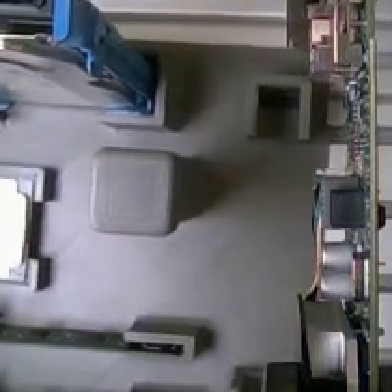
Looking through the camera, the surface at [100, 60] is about 273 mm away.
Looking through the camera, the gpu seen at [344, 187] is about 148 mm away.
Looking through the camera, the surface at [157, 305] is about 394 mm away.
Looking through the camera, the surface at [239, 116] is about 389 mm away.
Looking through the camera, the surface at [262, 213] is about 388 mm away.
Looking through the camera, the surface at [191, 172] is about 390 mm away.
